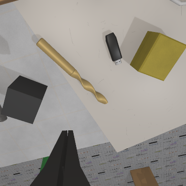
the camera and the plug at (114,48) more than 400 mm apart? No
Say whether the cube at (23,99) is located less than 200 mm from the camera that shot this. Yes
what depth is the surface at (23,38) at Estimated at 168 mm.
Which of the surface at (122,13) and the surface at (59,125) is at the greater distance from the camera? the surface at (59,125)
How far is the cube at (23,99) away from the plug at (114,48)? Just about 126 mm.
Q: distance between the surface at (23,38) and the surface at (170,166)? That's roughly 1803 mm.
